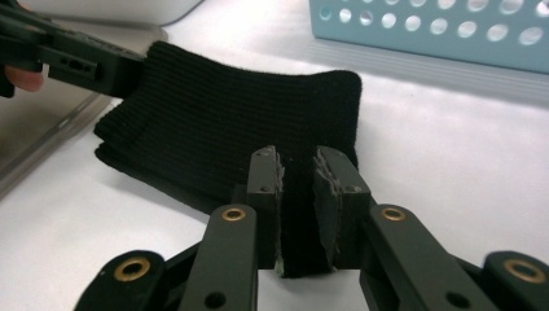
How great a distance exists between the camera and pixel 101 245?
137 mm

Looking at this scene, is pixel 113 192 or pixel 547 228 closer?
pixel 547 228

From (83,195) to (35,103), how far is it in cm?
12.0

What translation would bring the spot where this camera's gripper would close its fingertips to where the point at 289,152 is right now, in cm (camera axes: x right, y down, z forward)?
(-0.2, -0.8, 0.5)

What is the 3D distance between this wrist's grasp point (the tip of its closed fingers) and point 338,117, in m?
0.033

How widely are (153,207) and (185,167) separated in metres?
0.035

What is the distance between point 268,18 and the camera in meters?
0.258

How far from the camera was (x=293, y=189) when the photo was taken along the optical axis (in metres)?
0.101

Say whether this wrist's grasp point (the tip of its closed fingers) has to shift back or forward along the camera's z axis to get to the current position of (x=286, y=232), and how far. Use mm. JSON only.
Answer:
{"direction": "back", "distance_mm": 17}

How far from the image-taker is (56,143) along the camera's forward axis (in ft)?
0.623

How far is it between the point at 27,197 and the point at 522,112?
0.924 feet

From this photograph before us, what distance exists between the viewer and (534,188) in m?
0.122

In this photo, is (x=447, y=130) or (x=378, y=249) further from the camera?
(x=447, y=130)

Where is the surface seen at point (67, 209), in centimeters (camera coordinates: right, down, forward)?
(-11.4, 3.0, 15.5)

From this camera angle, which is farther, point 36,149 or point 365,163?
point 36,149

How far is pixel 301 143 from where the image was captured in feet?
0.390

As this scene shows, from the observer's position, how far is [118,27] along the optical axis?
28.7cm

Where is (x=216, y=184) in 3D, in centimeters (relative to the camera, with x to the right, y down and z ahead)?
(-2.4, 1.2, 11.9)

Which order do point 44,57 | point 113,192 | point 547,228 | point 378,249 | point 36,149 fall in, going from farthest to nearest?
point 36,149
point 113,192
point 44,57
point 547,228
point 378,249

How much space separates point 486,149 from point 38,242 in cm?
23.1

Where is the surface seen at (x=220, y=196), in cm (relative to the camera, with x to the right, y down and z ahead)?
(-2.2, 1.7, 11.6)

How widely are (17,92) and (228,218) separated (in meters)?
0.276

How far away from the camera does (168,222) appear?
0.140 m

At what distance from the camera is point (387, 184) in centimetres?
13.4

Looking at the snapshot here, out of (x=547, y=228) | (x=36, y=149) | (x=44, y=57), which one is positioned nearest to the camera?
(x=547, y=228)

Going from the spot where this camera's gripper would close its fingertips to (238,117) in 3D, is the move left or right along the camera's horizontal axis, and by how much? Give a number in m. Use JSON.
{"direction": "left", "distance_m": 0.026}

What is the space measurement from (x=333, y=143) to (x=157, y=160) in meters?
0.085
